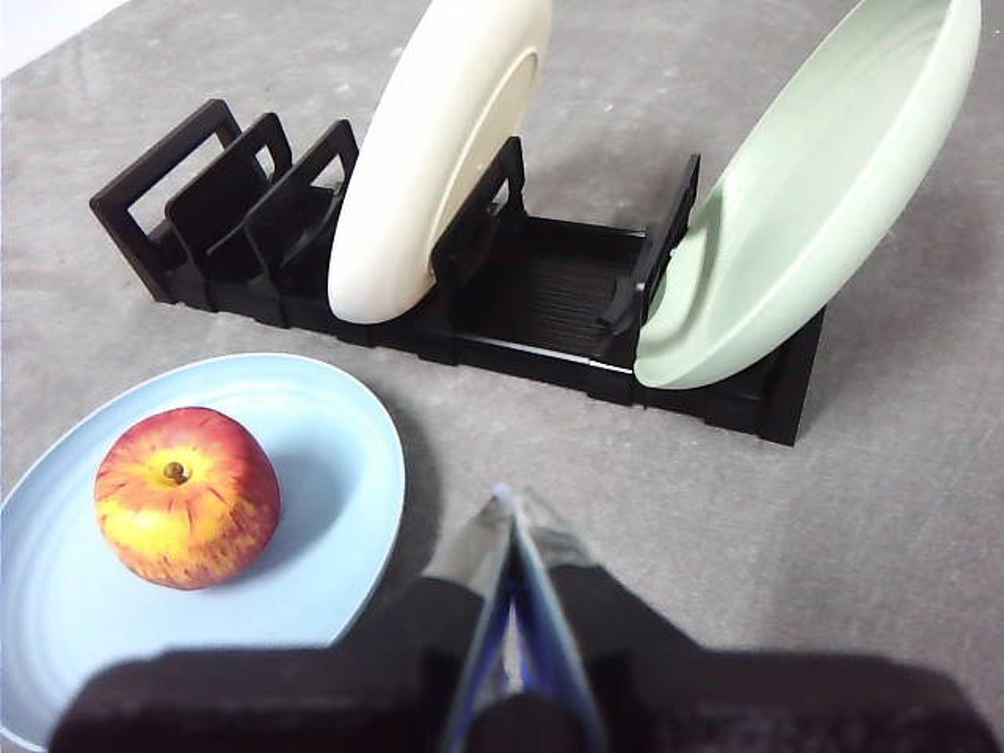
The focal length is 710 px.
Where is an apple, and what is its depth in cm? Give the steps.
Position in the image: (185, 498)
Endpoints: (135, 424), (238, 572)
Size in pixels = √((238 - 135)² + (572 - 424)²) = 180 px
Actual size ≈ 7.6 cm
Depth = focal length · actual size / size in pixels = 710 · 7.6 / 180 = 30.0 cm
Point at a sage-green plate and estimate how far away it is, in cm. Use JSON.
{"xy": [808, 189], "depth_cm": 33.3}
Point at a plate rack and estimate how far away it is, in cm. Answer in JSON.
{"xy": [534, 306], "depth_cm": 41.3}
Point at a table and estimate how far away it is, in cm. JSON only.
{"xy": [880, 518], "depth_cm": 30.2}
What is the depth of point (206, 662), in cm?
5.6
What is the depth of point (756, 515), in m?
0.31
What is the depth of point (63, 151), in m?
0.63
